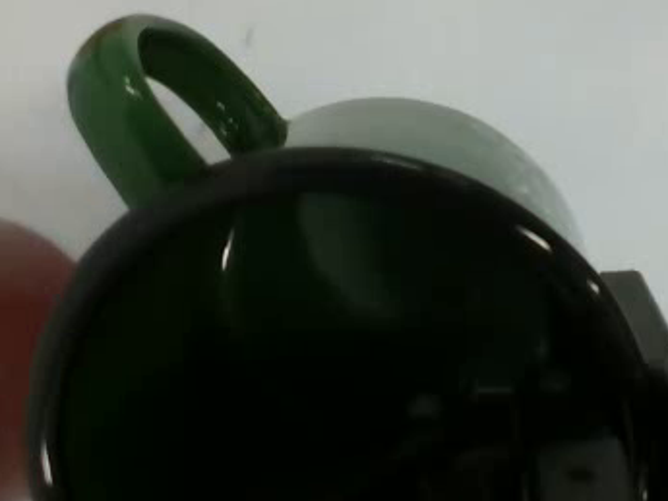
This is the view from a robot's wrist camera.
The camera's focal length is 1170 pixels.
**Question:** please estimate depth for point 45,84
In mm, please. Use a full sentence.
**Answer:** Point 45,84 appears at a camera distance of 334 millimetres.

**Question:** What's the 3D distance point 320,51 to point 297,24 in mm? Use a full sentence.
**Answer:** Point 320,51 and point 297,24 sit about 10 millimetres from each other.

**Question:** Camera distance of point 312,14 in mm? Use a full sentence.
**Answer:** Relative to the camera, point 312,14 sits at a depth of 319 millimetres.

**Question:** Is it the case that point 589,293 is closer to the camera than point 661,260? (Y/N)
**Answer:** Y

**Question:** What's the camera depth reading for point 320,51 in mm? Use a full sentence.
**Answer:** From the look of it, point 320,51 is 318 millimetres from the camera.

